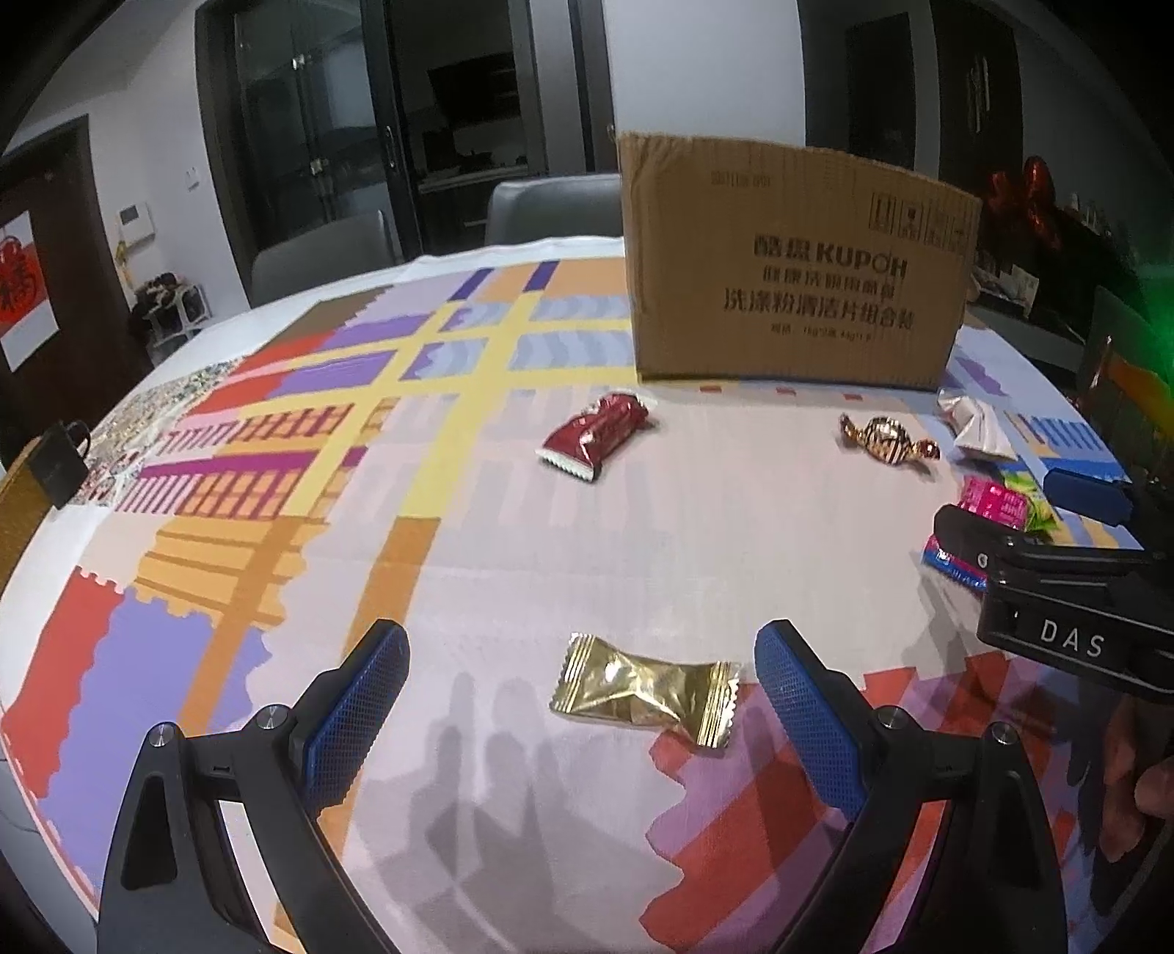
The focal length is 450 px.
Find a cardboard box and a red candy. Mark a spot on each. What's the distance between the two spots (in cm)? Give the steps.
Cardboard box: pixel (797, 268), depth: about 21.0 cm
Red candy: pixel (599, 434), depth: about 21.8 cm
Difference in the image plane: about 15.0 cm
Depth difference = 21.8 - 21.0 = 0.8 cm
Straight-line distance = sqrt(difference in the image plane^2 + depth difference^2) = sqrt(15.0^2 + 0.8^2) = 15.0 cm
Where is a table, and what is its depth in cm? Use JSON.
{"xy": [221, 456], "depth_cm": 27.9}
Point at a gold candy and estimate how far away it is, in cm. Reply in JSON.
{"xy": [646, 687], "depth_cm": 13.3}
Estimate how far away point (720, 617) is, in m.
0.16
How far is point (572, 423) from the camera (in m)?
0.22
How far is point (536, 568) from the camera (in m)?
0.18
